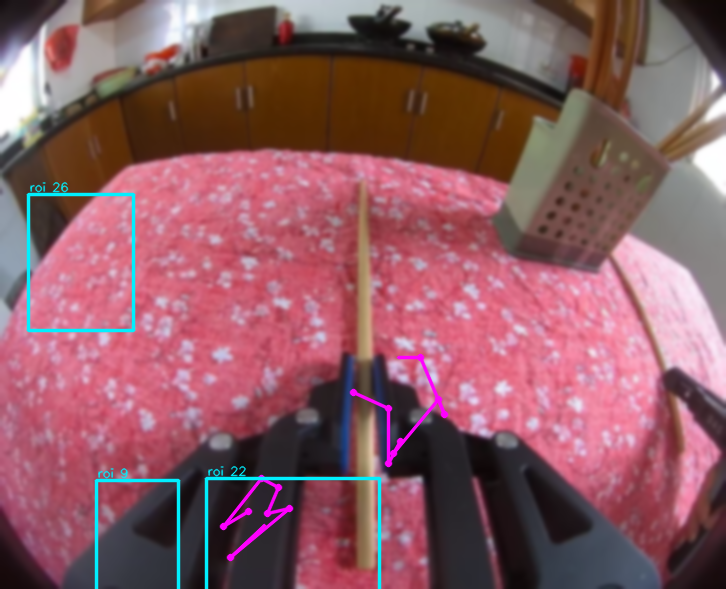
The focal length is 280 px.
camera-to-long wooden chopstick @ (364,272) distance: 16.2 cm
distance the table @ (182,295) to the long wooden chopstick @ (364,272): 11.4 cm
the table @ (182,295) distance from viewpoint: 14.6 cm
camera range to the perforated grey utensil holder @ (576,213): 16.3 cm
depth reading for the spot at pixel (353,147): 118.6 cm
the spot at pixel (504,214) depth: 21.1 cm
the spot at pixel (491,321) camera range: 15.9 cm
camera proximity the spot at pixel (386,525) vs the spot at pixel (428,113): The spot at pixel (386,525)
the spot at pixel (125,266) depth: 15.3 cm
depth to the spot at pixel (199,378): 11.6 cm
